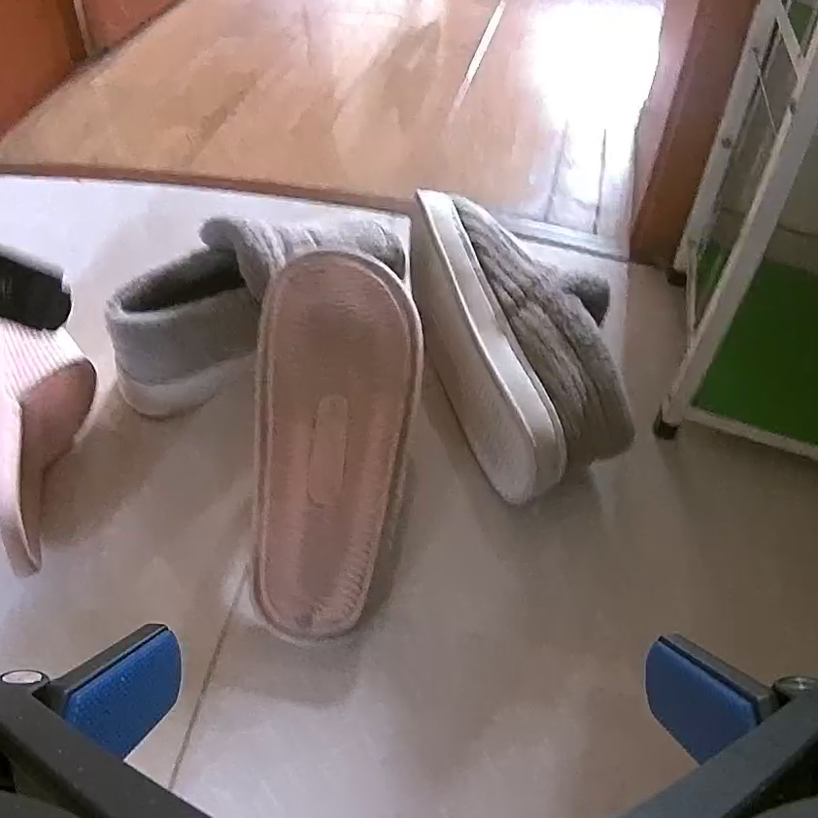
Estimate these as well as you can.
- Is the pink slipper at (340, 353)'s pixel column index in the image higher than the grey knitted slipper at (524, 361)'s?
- no
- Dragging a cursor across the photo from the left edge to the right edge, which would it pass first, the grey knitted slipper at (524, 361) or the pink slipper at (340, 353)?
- the pink slipper
